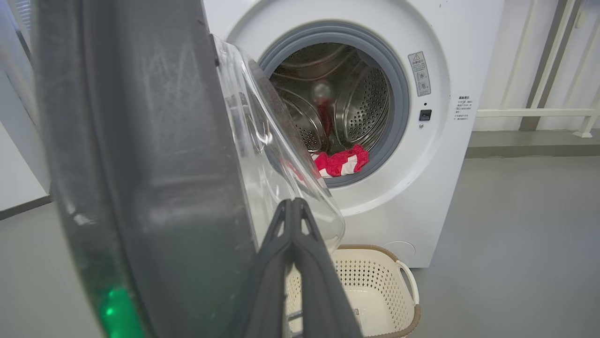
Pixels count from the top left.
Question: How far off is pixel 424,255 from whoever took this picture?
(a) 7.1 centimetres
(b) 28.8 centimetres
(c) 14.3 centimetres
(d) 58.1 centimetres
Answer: d

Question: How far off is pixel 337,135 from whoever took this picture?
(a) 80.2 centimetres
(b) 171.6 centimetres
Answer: a

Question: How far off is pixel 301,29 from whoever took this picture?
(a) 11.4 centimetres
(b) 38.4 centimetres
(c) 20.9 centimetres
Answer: b

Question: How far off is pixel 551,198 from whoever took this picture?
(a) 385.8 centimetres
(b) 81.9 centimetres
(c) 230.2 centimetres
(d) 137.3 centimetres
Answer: b

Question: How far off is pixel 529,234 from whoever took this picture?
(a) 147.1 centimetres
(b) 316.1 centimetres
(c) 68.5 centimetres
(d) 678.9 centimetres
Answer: c

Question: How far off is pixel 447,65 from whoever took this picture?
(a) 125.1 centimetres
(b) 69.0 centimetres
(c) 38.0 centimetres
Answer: c

